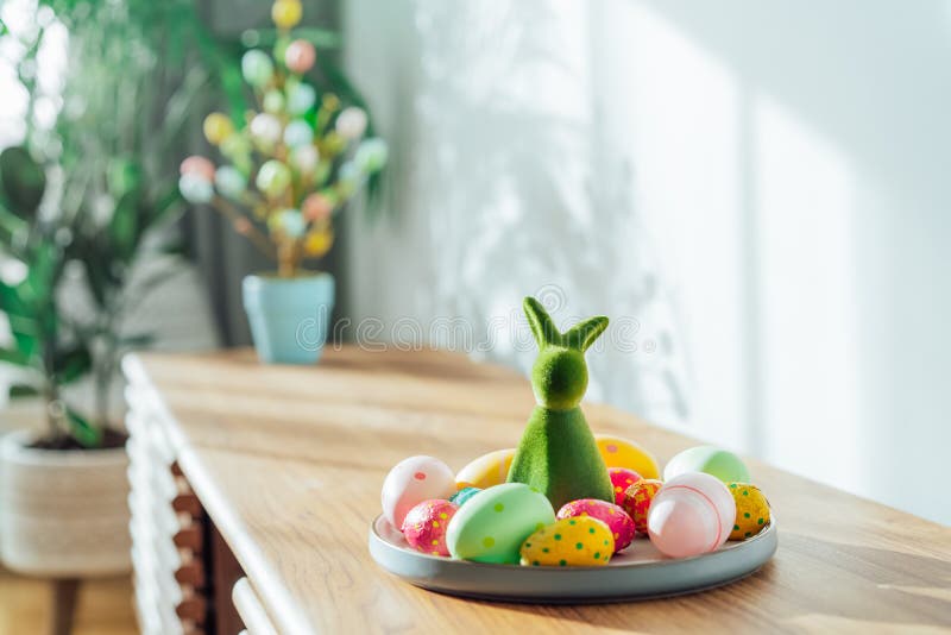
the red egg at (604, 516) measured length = 40 millimeters
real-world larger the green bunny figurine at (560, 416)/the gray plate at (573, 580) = the gray plate
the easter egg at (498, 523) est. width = 43 millimeters
